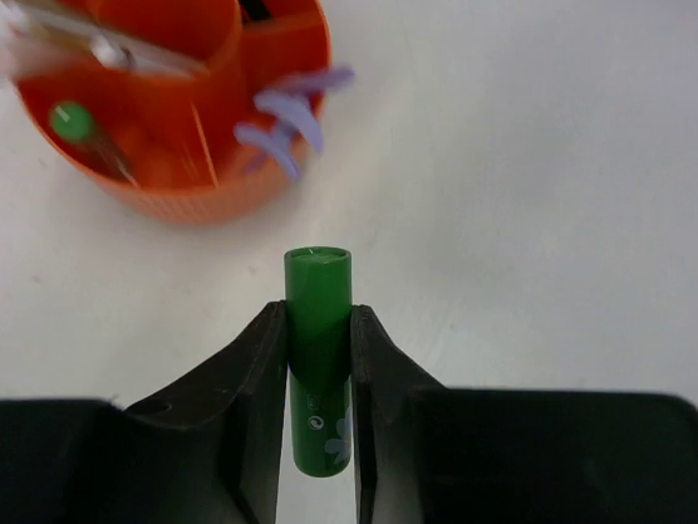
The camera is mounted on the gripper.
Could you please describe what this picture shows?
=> A dark two-fingered gripper holds a green cylindrical object above a pale surface, with an orange compartmented container of assorted items at the upper left.
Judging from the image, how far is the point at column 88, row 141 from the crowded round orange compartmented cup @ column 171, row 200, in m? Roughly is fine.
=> 0.05 m.
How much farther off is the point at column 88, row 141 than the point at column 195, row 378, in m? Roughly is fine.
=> 0.13 m.
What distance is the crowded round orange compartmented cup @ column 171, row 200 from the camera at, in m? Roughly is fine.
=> 0.23 m.
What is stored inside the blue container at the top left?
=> The container at the top left is orange rather than blue, and it holds several items, including some that resemble pens.
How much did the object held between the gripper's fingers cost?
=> The price of the held object cannot be determined from the photo.
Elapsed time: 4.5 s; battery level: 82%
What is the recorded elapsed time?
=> 4.5 s
